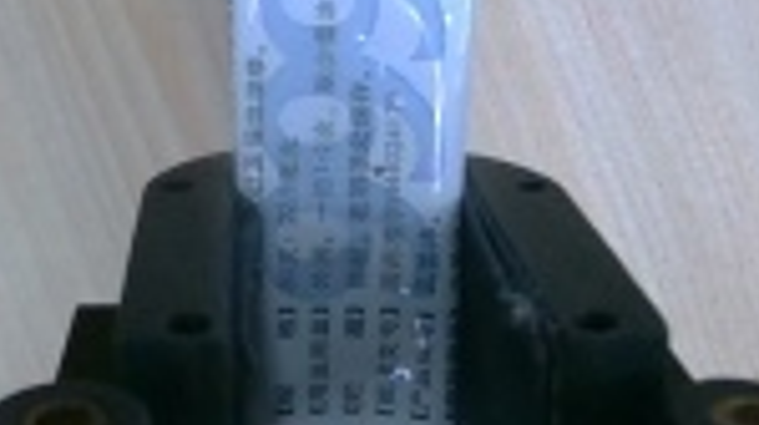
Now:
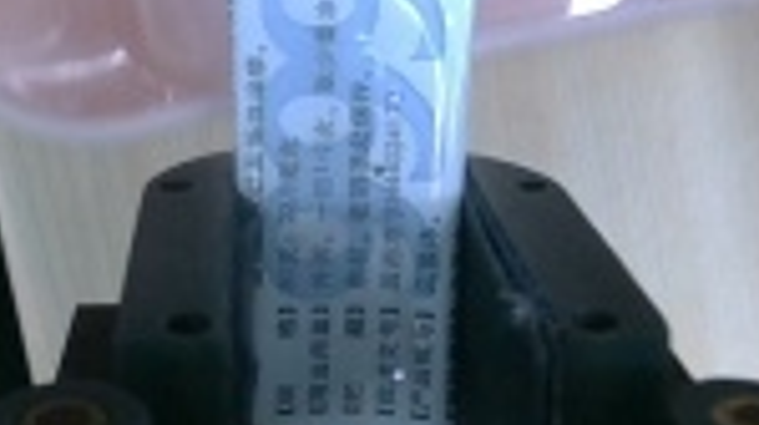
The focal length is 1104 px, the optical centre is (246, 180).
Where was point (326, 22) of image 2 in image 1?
moved
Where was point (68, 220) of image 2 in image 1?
out of view
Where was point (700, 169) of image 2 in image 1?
out of view
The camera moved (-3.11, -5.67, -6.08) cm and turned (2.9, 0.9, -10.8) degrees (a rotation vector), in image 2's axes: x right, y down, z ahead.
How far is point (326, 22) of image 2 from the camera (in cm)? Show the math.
Match in image 1: it moved, so can't triangulate
Estimated depth ≈ 9.0 cm
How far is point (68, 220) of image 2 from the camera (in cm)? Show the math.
Match in image 1: out of view, so can't triangulate
Estimated depth ≈ 27.9 cm
